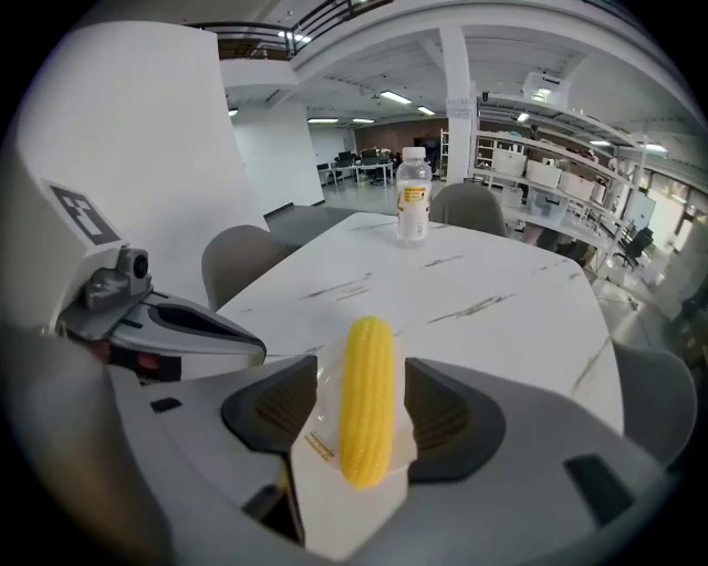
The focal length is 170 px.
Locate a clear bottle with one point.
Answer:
(414,197)

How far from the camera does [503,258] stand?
0.954ft

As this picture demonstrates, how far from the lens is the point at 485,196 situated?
528 millimetres

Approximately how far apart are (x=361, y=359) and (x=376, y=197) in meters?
4.587

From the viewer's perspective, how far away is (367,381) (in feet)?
0.401

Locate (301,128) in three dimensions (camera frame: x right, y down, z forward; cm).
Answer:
(-144.4, -385.9, 329.2)

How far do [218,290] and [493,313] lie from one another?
2.323 feet

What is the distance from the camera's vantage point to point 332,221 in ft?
9.598

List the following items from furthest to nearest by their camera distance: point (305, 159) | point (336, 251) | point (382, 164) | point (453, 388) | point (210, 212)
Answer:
point (382, 164)
point (305, 159)
point (210, 212)
point (336, 251)
point (453, 388)

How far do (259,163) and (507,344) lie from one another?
15.051 feet

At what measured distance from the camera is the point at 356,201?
13.086 feet

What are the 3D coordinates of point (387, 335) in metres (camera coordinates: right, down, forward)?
(0.030, 0.057, 0.163)

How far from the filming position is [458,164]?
1432 mm

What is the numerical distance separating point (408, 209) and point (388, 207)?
11.526 feet

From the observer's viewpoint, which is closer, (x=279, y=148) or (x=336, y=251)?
(x=336, y=251)

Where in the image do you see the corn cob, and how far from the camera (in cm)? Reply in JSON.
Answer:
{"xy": [366, 397], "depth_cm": 11.3}

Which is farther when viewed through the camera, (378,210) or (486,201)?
(378,210)

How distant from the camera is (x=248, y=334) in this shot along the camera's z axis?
11.7 centimetres

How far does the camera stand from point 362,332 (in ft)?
0.524
